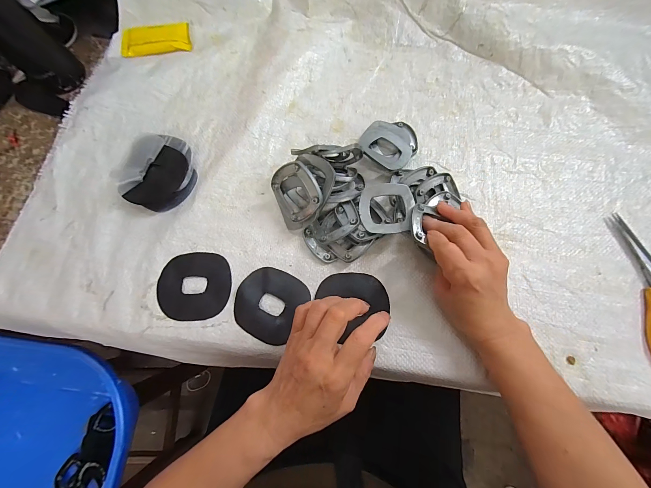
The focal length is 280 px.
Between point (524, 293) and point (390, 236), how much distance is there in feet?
0.527

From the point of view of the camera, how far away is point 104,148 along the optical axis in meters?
0.379

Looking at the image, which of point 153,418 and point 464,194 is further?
point 153,418

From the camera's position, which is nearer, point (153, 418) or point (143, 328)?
point (143, 328)

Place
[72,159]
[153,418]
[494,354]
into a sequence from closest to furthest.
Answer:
[494,354], [72,159], [153,418]

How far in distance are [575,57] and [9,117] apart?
79.5cm

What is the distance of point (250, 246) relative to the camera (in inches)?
13.16

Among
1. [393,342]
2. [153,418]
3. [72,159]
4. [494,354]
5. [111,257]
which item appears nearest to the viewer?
[494,354]

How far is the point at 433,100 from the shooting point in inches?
15.37

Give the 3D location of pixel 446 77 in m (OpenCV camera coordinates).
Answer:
(0.173, -0.240, 0.400)

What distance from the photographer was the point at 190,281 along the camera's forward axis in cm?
32.0

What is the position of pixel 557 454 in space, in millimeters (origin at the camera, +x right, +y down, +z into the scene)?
(186, 169, 223)

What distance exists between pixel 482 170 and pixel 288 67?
29.6 cm

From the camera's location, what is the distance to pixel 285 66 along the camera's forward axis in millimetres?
389

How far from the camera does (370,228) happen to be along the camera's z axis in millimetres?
300

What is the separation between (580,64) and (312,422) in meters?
0.542

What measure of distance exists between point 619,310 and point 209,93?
57.7 cm

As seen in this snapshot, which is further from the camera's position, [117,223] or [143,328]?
[117,223]

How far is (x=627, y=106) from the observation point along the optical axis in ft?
1.186

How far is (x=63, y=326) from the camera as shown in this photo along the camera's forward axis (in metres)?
0.311

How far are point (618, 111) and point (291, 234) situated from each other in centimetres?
45.4

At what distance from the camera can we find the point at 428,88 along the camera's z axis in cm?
39.6

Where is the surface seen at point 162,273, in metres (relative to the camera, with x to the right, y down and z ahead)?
(-0.189, 0.035, 0.323)
